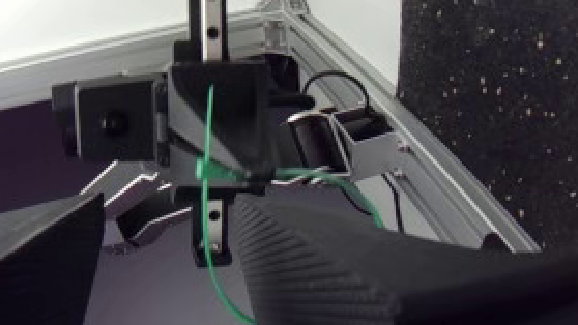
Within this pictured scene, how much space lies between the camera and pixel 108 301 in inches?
61.74

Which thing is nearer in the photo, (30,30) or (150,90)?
(150,90)

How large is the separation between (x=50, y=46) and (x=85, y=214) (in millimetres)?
768

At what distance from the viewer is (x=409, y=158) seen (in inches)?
20.56

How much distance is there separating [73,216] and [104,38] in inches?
30.10

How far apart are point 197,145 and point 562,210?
0.981 ft

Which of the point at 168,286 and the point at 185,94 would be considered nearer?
the point at 185,94

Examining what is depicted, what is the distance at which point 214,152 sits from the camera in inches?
7.11

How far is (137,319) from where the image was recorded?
152.0cm

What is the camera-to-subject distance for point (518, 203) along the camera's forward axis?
38.7cm

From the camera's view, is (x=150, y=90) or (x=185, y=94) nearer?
(x=185, y=94)

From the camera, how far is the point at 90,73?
766 millimetres

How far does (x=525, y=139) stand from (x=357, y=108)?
0.24 m

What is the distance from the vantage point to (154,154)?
0.838 ft

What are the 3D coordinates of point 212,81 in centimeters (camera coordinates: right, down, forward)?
(-3.6, -3.8, 21.8)

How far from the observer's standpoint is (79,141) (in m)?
0.24

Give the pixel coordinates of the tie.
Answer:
[218, 174]

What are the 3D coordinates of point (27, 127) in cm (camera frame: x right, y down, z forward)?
(-141.6, -16.1, 229.1)
